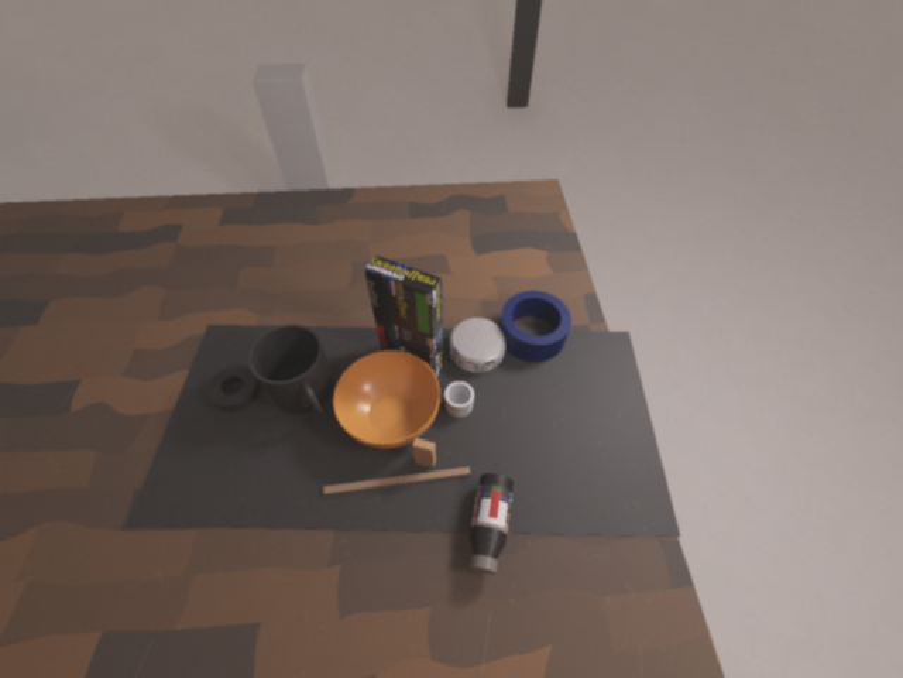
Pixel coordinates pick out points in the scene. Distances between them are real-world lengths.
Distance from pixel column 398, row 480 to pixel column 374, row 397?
13.2 cm

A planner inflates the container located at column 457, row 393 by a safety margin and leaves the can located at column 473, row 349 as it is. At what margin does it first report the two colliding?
3.7 cm

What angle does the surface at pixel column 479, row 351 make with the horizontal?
1°

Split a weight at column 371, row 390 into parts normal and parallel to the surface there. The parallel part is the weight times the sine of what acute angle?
33°

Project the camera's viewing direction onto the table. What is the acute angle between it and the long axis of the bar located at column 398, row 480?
82°

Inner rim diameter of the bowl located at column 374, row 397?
14.0 cm

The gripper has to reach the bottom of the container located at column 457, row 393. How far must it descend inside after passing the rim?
2.6 cm

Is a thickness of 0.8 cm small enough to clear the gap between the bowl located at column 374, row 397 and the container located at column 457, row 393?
Yep

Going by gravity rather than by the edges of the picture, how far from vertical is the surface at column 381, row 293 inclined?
0°

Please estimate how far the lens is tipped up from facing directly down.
36°

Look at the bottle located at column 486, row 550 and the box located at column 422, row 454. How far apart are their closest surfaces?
6.4 cm

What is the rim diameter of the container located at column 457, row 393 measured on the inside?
3.4 cm

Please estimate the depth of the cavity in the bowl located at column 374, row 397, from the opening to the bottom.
5.3 cm

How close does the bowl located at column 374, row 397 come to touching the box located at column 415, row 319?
0.7 cm

